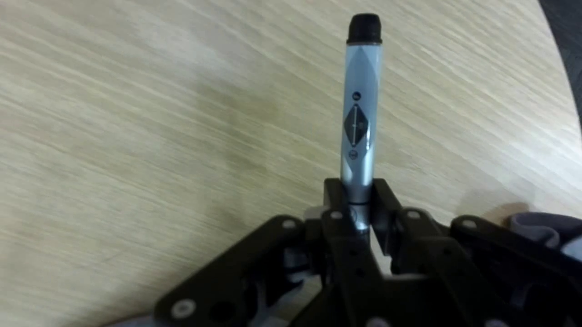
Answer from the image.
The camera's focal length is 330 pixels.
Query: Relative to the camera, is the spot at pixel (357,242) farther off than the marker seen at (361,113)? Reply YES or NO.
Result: NO
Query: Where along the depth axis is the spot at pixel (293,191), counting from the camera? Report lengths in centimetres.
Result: 22.3 cm
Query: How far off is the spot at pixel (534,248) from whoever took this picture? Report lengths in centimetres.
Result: 10.7 cm
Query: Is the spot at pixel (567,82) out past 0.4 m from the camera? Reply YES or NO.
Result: NO
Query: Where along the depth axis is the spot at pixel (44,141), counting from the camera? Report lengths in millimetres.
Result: 195 mm
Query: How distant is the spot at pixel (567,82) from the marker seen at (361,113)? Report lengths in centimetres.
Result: 18.8 cm
